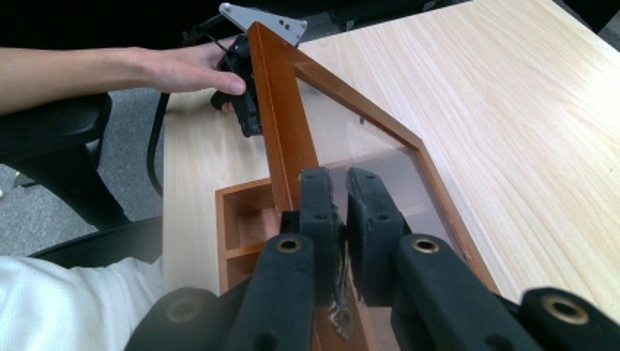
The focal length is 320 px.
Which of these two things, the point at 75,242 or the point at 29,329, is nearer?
the point at 29,329

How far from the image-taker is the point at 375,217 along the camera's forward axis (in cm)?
7.9

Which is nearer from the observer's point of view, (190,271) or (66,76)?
(190,271)

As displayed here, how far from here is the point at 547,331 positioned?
0.170 ft

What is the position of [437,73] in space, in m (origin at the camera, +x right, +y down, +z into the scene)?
(0.174, -0.137, 0.428)

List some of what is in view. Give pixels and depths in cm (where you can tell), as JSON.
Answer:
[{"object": "clear pane", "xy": [366, 138]}, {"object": "lid", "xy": [278, 119], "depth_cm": 16.3}]

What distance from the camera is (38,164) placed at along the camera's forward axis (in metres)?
0.397

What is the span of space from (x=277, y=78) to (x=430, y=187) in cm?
18.9

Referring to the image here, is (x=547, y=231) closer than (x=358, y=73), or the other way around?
(x=547, y=231)

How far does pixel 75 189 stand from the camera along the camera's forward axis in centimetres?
45.4

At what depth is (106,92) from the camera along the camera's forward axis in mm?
386

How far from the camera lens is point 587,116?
36.7 centimetres

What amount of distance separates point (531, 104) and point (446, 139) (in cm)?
11.9

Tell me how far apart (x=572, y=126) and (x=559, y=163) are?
0.193 ft

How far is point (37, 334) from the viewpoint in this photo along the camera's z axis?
30.1cm

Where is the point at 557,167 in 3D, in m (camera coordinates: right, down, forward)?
(0.265, -0.008, 0.336)

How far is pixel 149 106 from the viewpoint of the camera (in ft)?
4.561

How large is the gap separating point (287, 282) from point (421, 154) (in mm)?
288
